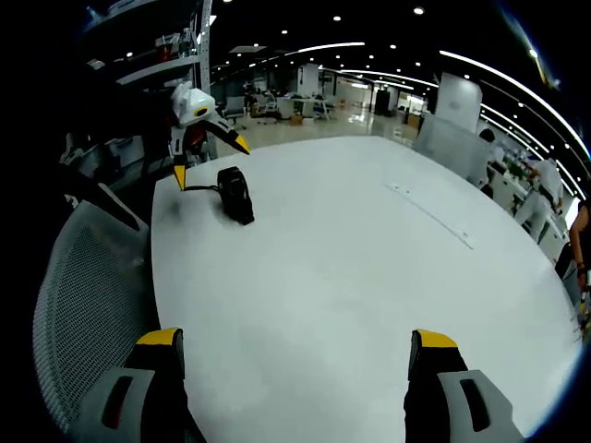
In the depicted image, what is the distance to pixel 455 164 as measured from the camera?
2.525 feet

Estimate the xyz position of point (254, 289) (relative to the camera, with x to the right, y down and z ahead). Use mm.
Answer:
(-59, 71, 251)

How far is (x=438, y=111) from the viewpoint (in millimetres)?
3199

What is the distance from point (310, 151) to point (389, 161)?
11.51 inches

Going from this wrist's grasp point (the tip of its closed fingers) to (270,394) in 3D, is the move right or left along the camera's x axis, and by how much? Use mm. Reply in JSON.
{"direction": "left", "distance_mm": 33}

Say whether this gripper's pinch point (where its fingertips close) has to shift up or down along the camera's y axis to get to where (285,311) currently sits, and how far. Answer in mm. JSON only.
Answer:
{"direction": "down", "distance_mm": 32}

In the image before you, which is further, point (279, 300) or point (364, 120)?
point (364, 120)

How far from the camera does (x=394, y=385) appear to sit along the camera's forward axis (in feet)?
0.507

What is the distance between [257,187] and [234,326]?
1.050ft

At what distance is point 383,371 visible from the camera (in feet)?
0.556

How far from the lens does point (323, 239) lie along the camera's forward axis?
0.323 meters

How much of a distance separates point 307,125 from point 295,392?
4.453 m

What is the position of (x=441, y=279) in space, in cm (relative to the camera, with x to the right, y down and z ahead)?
(24.5, 7.4, 26.3)

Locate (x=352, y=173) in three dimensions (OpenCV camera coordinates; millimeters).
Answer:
(154, -179, 523)

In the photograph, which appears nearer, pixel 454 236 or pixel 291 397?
pixel 291 397

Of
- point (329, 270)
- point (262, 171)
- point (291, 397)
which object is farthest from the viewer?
point (262, 171)

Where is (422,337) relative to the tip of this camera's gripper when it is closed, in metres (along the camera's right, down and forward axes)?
(0.065, -0.005, -0.043)

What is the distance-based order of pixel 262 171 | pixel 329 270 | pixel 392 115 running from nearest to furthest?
pixel 329 270 → pixel 262 171 → pixel 392 115

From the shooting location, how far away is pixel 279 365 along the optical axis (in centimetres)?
17.9

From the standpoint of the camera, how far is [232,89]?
3.846 meters

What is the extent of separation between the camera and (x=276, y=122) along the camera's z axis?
3.987 metres

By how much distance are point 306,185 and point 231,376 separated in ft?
1.346

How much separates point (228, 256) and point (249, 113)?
5039mm

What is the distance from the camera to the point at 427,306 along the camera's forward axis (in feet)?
0.751

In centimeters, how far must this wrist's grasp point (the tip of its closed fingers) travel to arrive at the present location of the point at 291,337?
9.7

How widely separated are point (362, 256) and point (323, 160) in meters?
0.394
